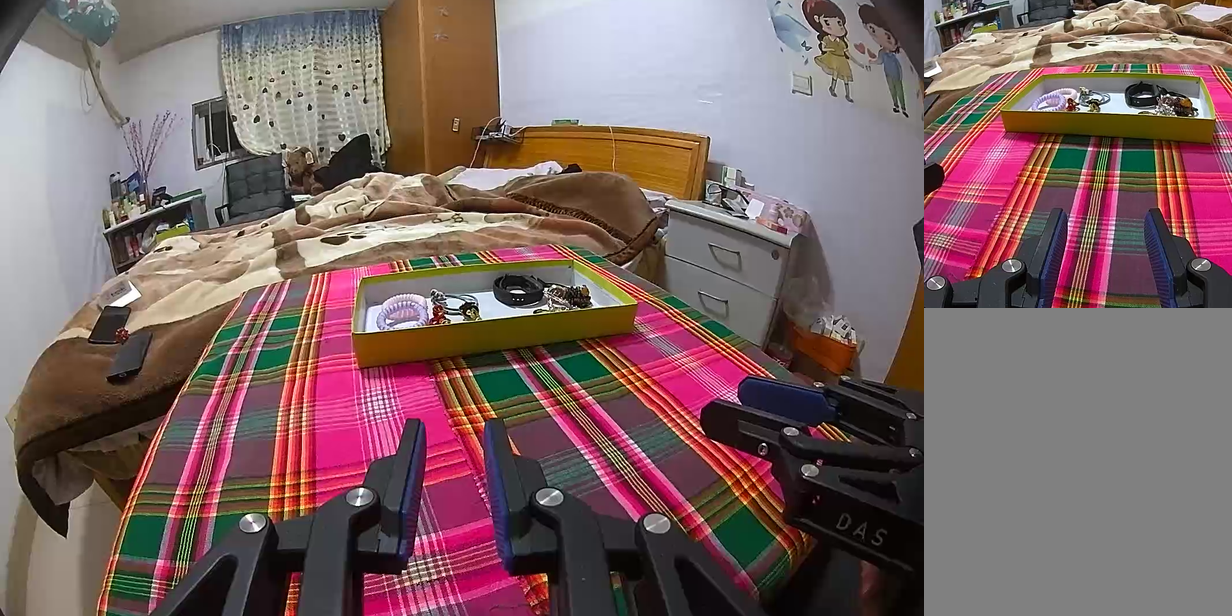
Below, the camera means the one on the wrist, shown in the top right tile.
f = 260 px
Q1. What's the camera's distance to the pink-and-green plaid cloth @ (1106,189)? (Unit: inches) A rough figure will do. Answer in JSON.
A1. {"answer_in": 10}

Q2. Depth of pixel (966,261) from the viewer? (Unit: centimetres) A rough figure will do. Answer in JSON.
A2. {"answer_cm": 19}

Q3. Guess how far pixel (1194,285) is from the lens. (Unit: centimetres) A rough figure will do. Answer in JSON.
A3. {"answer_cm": 7}

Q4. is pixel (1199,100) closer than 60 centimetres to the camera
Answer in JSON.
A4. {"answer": true}

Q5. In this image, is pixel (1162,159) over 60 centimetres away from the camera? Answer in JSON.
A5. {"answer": false}

